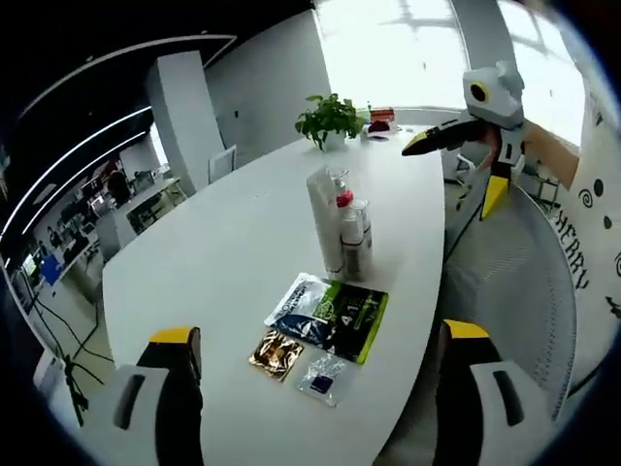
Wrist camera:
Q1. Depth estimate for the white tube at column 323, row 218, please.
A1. roughly 25.8 cm

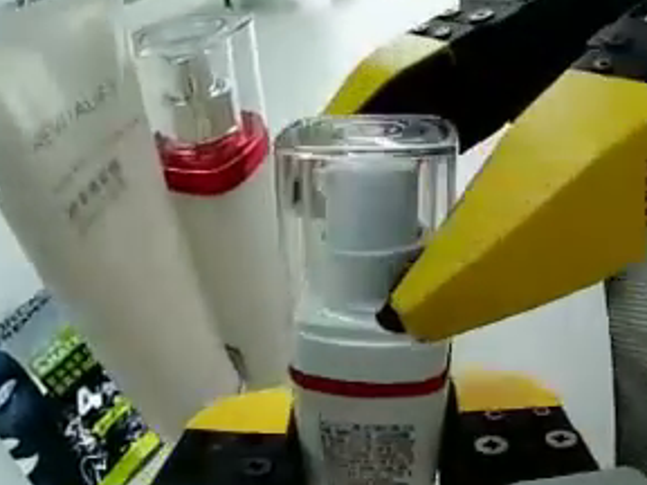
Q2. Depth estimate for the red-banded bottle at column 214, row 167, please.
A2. roughly 14.1 cm

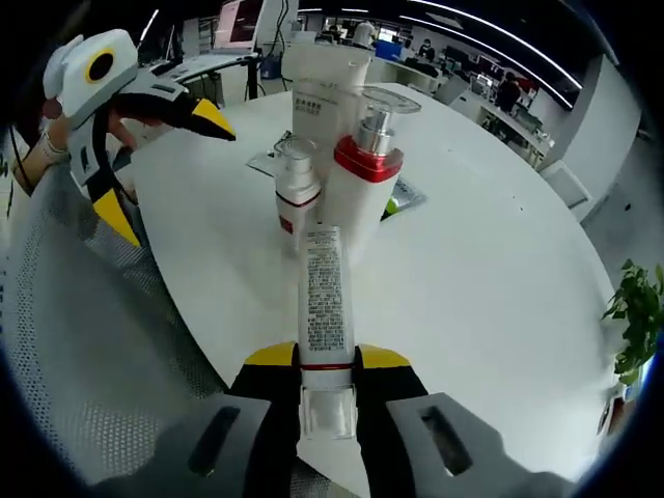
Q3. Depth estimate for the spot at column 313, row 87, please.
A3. roughly 11.8 cm

